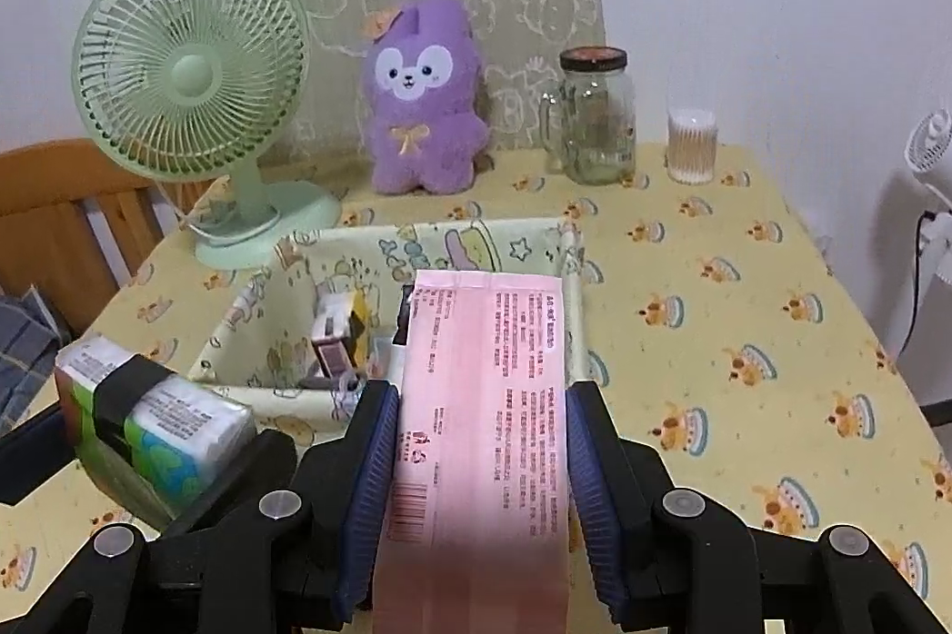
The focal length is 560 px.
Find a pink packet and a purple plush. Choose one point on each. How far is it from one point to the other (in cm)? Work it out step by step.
Pink packet: at (472, 549), depth ≈ 9.9 cm
Purple plush: at (421, 70), depth ≈ 58.6 cm
Gap in the image plane ≈ 26.7 cm
Depth gap = 58.6 − 9.9 = 48.7 cm
Distance = √(gap in the image plane² + depth gap²) = √(26.7² + 48.7²) = 55.5 cm
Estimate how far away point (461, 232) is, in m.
0.36
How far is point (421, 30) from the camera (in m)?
0.60
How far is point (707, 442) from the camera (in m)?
0.30
